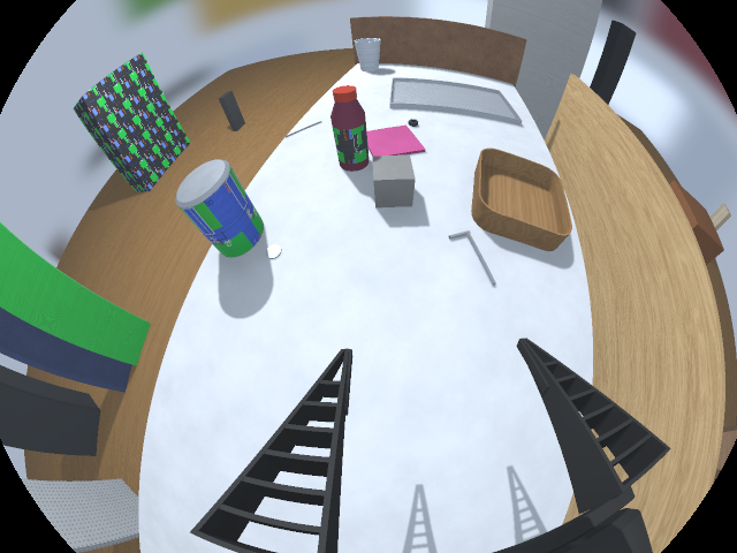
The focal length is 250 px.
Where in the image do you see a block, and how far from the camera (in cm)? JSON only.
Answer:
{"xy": [393, 181], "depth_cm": 27.4}

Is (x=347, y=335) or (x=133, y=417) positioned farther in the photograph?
(x=133, y=417)

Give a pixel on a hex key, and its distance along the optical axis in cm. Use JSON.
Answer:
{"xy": [477, 251], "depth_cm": 27.2}

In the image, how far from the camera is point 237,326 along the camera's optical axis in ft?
0.835

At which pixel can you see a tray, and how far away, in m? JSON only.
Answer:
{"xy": [519, 199], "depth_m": 0.308}

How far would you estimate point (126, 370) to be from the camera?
89.7 centimetres

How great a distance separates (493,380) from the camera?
212 mm

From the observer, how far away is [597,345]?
0.364 meters

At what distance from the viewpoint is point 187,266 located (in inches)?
48.00

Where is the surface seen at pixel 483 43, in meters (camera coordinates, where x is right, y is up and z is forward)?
(0.347, 0.707, 0.465)

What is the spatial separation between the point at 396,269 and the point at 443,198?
128 mm

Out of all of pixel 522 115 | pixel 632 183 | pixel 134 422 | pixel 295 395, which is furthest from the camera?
pixel 134 422

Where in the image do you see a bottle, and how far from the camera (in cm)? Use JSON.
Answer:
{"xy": [349, 129], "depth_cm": 28.6}

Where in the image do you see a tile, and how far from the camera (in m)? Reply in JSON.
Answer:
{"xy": [393, 142], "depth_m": 0.375}

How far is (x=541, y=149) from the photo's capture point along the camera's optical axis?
14.76 inches

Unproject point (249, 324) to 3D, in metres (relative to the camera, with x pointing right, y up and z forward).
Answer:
(-0.133, -0.053, 0.255)

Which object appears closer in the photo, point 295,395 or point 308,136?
point 295,395

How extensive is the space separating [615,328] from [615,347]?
0.122ft

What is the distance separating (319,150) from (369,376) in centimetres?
35.9

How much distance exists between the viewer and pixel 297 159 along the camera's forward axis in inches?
14.92

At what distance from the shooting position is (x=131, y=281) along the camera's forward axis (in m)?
1.216

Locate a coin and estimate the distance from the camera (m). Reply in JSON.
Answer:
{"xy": [273, 251], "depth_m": 0.294}

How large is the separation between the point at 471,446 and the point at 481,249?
218 mm
